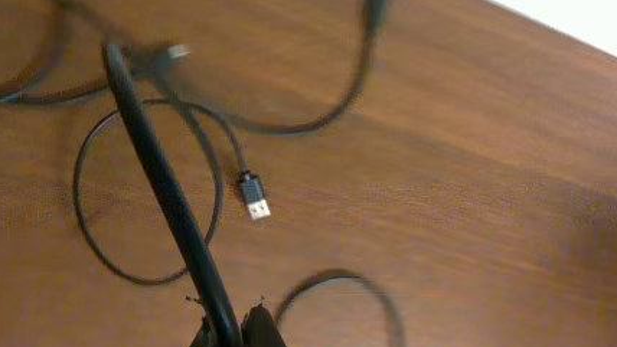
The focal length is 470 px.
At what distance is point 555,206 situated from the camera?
44.8 cm

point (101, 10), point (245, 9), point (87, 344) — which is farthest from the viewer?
point (245, 9)

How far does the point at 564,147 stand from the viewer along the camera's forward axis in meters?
0.464

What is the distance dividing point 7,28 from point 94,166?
0.340 ft

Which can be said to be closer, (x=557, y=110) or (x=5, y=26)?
(x=5, y=26)

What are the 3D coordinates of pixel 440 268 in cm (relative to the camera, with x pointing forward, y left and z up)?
(38.5, -10.2, -7.5)

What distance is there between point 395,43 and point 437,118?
0.071 metres

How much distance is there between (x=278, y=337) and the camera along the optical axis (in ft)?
0.261

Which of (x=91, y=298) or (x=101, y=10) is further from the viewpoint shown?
(x=101, y=10)

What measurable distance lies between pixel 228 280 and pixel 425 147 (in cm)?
19.5

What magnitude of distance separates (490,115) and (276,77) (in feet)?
0.662

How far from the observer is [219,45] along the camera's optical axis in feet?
1.091

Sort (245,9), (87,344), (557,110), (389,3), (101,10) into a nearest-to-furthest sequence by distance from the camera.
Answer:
(87,344) < (101,10) < (245,9) < (389,3) < (557,110)

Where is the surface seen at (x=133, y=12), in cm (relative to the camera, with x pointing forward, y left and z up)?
(30.9, 12.1, 11.2)

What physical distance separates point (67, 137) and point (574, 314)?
0.438 m

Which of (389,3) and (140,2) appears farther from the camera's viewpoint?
(389,3)

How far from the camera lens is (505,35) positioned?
0.454m

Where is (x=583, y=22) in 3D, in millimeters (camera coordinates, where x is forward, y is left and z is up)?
(470, -255, 143)

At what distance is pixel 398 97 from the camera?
39.3cm

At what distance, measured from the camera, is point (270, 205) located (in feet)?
1.088

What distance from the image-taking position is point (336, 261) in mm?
348

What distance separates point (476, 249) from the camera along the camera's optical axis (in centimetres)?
40.3

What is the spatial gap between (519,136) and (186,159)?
0.300 metres
